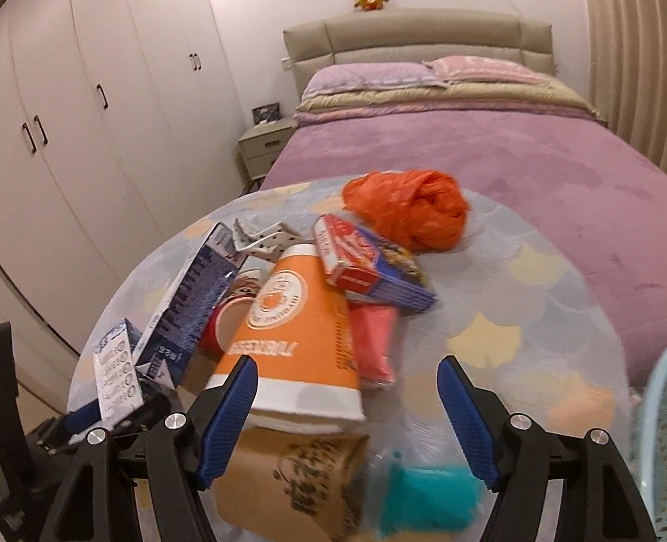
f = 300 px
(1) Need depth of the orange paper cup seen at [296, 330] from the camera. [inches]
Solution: 6.2 inches
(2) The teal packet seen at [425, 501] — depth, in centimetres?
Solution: 10.7 centimetres
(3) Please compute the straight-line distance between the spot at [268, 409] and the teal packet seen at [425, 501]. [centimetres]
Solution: 9.0 centimetres
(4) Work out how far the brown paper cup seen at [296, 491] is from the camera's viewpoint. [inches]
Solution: 4.4 inches
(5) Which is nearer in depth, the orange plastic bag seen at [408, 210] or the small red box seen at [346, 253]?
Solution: The small red box
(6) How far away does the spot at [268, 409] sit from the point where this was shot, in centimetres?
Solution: 12.9 centimetres
